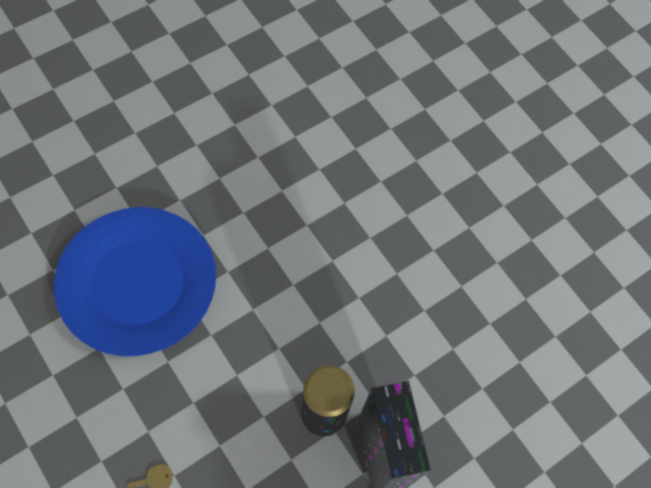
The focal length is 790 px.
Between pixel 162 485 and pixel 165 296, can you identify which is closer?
pixel 162 485

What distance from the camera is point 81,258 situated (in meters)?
0.978

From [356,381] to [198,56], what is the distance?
50.8 cm

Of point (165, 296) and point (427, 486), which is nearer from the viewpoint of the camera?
point (427, 486)

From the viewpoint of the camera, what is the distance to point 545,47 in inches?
45.21

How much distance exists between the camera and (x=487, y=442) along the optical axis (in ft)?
3.026

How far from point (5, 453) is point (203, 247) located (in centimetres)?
32.2

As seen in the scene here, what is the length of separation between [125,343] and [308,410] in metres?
0.256

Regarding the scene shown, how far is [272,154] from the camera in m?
1.059

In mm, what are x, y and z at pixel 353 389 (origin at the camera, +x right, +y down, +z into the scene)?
(29, 149, 807)

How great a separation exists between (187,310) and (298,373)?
15.4 centimetres

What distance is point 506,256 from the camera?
1016 mm

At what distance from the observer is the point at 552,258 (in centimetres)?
101.8

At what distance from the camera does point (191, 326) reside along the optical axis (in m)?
0.946

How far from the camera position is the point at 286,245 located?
3.308ft

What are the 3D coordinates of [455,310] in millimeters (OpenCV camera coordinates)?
(163, 84, 984)
